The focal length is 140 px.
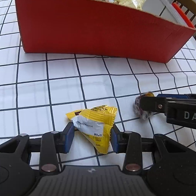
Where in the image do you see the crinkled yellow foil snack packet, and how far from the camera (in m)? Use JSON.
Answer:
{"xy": [95, 123], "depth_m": 0.145}

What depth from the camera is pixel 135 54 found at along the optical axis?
0.806 feet

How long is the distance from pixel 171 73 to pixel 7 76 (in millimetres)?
314

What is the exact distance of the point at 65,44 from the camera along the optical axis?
0.206 meters

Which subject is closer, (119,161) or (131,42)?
(119,161)

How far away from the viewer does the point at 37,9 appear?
136 mm

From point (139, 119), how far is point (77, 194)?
184 mm

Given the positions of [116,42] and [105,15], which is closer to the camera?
[105,15]

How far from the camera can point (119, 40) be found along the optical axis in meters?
0.208

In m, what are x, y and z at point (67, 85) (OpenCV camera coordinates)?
(-0.045, -0.018, 0.206)

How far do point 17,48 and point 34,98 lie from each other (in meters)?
0.103

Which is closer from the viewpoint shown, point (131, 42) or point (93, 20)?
point (93, 20)

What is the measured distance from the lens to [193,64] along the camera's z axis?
0.321 meters

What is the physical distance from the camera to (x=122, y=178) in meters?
0.055

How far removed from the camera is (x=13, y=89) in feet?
0.595

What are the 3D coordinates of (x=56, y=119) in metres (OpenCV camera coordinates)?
(-0.054, 0.029, 0.183)

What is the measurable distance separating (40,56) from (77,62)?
6.2 cm

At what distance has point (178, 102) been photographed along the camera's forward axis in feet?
0.381
